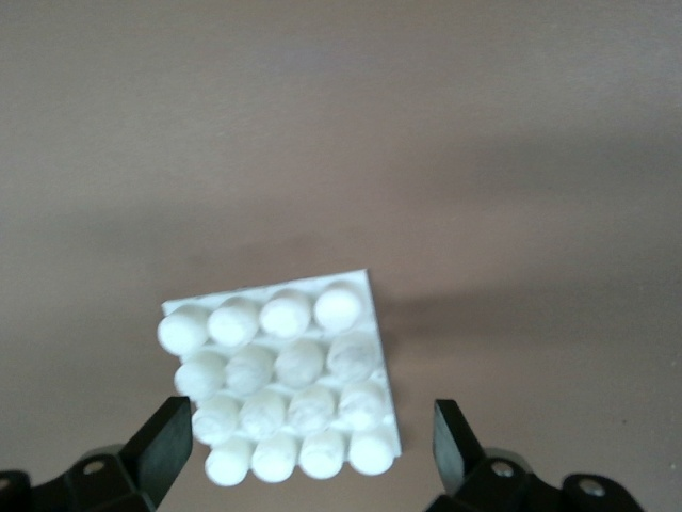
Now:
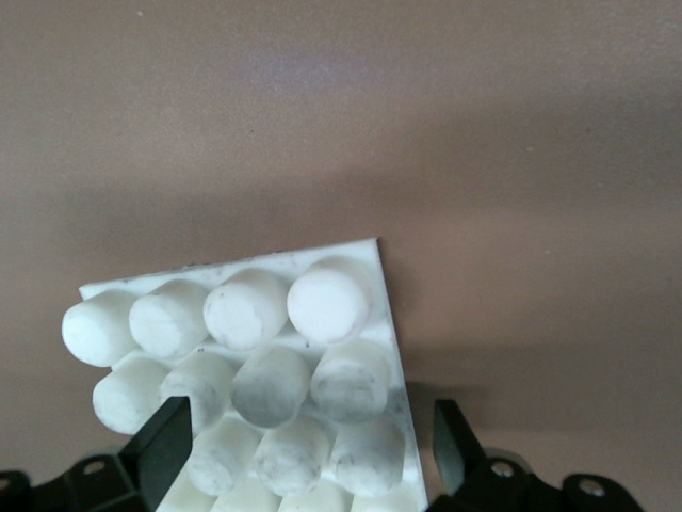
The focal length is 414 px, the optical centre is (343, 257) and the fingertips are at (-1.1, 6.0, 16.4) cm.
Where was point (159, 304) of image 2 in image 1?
[231, 312]
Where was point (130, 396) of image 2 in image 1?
[204, 374]
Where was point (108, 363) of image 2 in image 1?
[190, 353]
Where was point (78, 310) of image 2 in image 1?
[171, 318]
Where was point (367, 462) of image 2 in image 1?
[362, 407]
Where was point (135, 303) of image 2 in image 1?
[214, 312]
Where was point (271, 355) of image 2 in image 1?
[299, 344]
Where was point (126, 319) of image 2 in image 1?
[205, 323]
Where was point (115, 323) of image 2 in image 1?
[198, 326]
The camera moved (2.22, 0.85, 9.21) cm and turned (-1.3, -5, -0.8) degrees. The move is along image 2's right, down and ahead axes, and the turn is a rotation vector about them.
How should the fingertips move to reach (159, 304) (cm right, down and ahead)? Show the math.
Match in image 1: (231, 312)
Lens distortion: small
Corrected for the turn = (231, 312) rotated by (1.3, 5, 0.8) degrees = (269, 300)
Parallax in x = 269 - 159 = 110 px
Pixels from centre = 269 - 343 = -74 px
Depth = (focal length · move right - pixels from centre · move ahead) / parallax = (414 · 2.22 - (-74) · 9.21) / 110 = (919.08 - (-681.54)) / 110 = 1600.62 / 110 = 14.6 cm
Right of the camera = (x - centre x) · depth / focal length = (159 - 343) · 14.6 / 414 = -6.5 cm
Down from the camera = (y - centre y) · depth / focal length = (304 - 257) · 14.6 / 414 = 1.7 cm
Offset = (right, down, depth) - fingertips = (-6.5, 1.7, 14.6) - (-1.1, 6.0, 16.4) = (-5.4, -4.3, -1.8) cm
Would closing now pinch that exact spot? no
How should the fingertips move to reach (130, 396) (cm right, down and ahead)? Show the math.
Match in image 1: (204, 374)
Lens distortion: small
Corrected for the turn = (204, 374) rotated by (1.3, 5, 0.8) degrees = (242, 360)
Parallax in x = 242 - 130 = 112 px
Pixels from centre = 242 - 343 = -101 px
Depth = (focal length · move right - pixels from centre · move ahead) / parallax = (414 · 2.22 - (-101) · 9.21) / 112 = (919.08 - (-930.21)) / 112 = 1849.29 / 112 = 16.5 cm
Right of the camera = (x - centre x) · depth / focal length = (130 - 343) · 16.5 / 414 = -8.5 cm
Down from the camera = (y - centre y) · depth / focal length = (396 - 257) · 16.5 / 414 = 5.5 cm
Offset = (right, down, depth) - fingertips = (-8.5, 5.5, 16.5) - (-1.1, 6.0, 16.4) = (-7.4, -0.5, 0.1) cm
Would closing now pinch that exact spot? no
